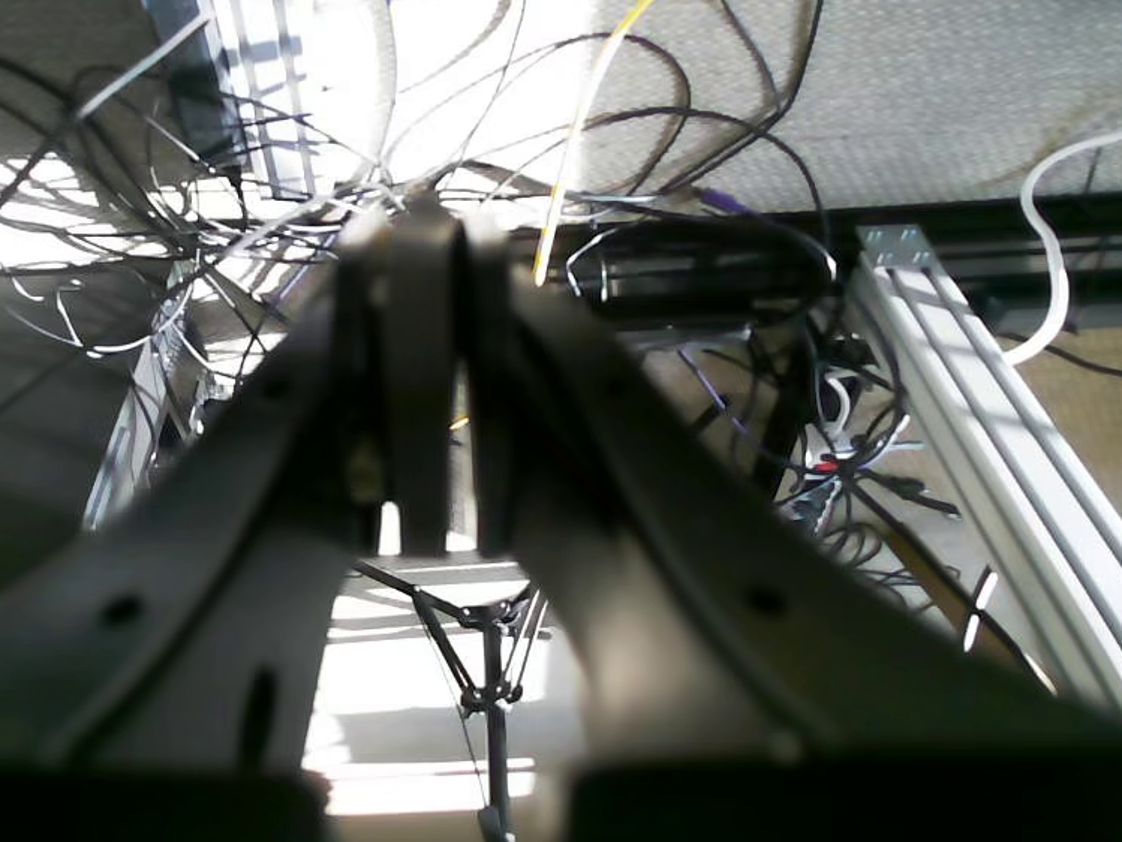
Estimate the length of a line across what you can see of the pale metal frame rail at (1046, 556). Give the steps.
True size ≈ 8.3 cm
Opposite edges: (1005, 585), (1115, 510)
Apparent size = √((1115 - 1005)² + (585 - 510)²) = 133 px
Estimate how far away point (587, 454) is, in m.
0.077
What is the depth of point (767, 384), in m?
0.929
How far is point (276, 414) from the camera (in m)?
0.082
